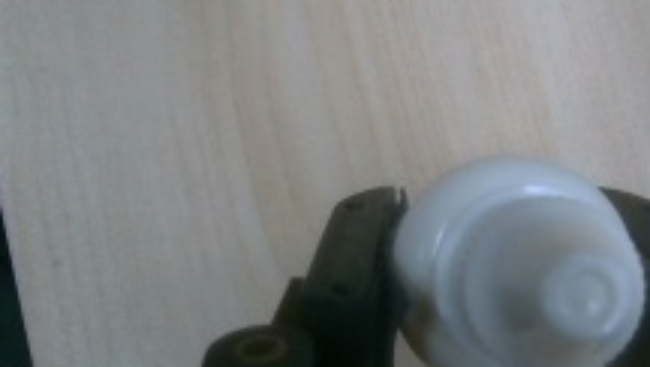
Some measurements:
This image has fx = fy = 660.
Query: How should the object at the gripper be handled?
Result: It should be gripped gently around its sides and kept upright, without squeezing it hard.
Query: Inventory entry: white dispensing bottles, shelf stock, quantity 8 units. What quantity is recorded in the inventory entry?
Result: The recorded quantity is 8 units.
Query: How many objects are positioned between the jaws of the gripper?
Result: One object
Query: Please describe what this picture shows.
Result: The picture shows a white, rounded, bottle-like object with a narrower top between the dark jaws of a gripper, above a pale surface with a wood grain.
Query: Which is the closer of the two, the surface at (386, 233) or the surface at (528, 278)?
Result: the surface at (528, 278)
